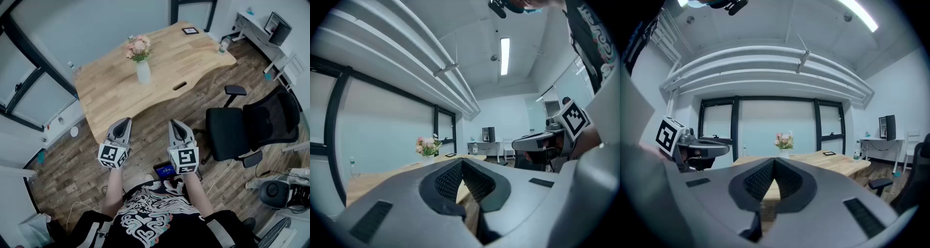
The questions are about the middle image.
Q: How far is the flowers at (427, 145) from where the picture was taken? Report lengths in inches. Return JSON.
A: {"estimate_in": 16.0}
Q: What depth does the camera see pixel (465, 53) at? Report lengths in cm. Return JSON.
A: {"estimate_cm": 170.2}
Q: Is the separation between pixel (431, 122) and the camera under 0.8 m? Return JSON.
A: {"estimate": false}
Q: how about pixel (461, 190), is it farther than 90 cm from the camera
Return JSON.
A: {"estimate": false}
